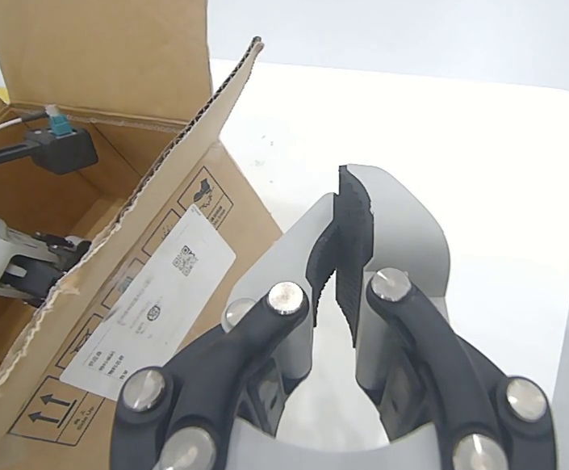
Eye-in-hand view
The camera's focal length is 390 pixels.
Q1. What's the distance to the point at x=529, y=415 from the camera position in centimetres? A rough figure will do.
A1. Looks like 6 centimeters.

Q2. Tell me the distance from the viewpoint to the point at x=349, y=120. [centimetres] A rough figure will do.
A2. The depth is 49 centimeters.

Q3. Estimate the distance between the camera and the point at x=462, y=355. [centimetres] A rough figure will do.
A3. It's roughly 7 centimeters from the lens.

